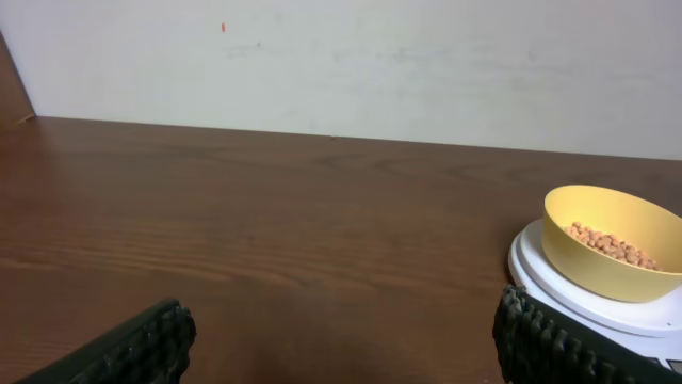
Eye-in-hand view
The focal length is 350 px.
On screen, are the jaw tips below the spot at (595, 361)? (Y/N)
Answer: N
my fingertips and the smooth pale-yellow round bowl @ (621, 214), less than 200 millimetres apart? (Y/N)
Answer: N
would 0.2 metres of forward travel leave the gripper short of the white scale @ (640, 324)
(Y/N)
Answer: N
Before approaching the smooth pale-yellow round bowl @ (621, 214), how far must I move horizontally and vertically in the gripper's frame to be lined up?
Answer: 266 millimetres right, then 91 millimetres down
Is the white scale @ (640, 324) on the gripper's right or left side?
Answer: Right
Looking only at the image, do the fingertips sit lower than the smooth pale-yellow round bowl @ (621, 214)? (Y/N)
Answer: Y
